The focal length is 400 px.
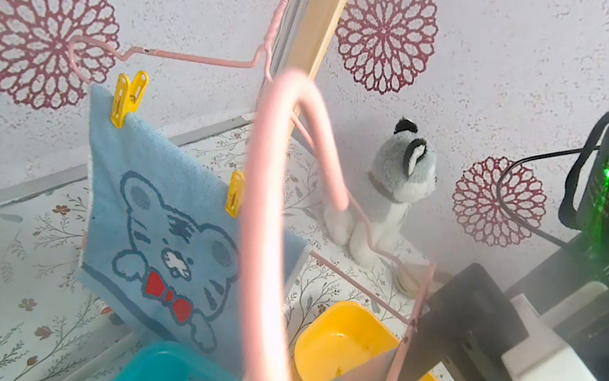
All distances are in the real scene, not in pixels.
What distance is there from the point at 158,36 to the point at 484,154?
0.581 m

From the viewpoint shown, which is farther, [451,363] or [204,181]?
[204,181]

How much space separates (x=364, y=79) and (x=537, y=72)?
0.324 metres

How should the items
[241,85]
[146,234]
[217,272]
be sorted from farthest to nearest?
[241,85], [146,234], [217,272]

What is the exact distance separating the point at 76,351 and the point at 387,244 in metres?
0.501

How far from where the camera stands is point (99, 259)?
19.72 inches

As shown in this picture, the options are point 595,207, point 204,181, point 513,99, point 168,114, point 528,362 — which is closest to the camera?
point 528,362

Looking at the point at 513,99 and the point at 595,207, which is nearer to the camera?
the point at 595,207

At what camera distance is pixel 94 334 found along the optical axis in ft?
1.572

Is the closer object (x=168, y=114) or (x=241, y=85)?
(x=168, y=114)

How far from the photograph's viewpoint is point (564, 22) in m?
0.626

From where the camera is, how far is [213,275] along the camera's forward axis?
0.422 metres

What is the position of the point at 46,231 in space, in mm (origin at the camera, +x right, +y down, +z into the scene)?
(-333, 55, 556)

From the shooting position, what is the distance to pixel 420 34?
76.4cm

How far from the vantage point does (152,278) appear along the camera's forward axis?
47.4 centimetres

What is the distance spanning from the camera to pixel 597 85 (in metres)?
0.618

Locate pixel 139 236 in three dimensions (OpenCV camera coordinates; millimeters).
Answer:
(-180, 51, 460)

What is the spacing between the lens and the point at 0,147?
1.889 ft

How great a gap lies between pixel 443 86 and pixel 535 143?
190 millimetres

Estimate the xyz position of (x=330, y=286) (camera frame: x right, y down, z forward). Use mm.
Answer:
(42, 151, 648)

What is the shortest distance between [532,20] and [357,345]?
1.815 feet

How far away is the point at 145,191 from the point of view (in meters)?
0.421

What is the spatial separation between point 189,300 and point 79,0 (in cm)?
37.5
